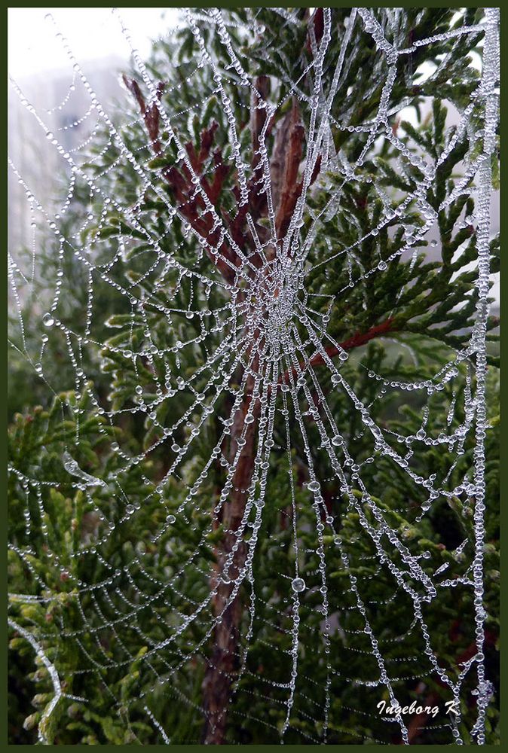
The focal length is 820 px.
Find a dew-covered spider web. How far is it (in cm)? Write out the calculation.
Pixel: (256, 382)
Endpoints: (230, 741), (283, 8)
Size in the image = √((283 − 230)² + (741 − 8)²) = 735 px
True size ≈ 23.0 cm
Depth = focal length × true size / size in the image = 820 × 23.0 / 735 = 25.7 cm
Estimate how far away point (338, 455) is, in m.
0.267
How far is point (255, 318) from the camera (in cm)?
25.9
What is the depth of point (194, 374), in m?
0.268
